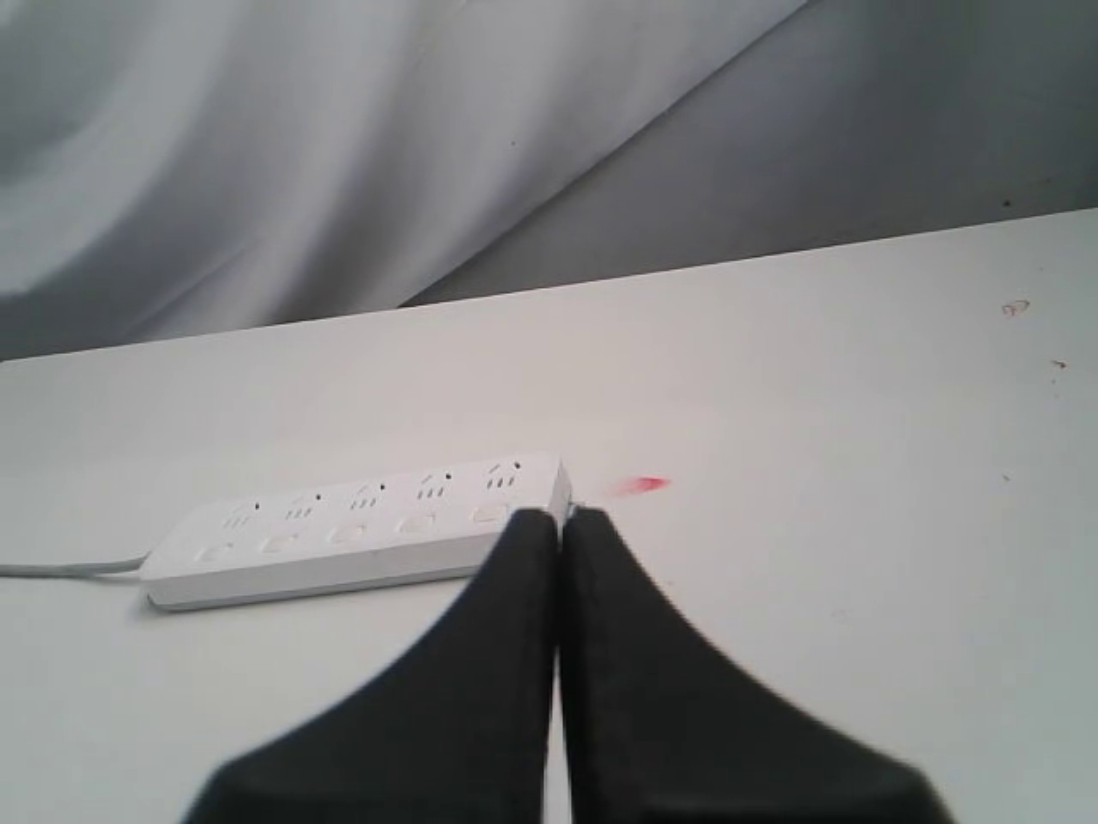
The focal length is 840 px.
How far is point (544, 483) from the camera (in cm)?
44.0
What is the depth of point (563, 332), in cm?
65.7
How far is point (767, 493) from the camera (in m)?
0.422
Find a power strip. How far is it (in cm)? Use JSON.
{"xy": [345, 536], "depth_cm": 45.0}
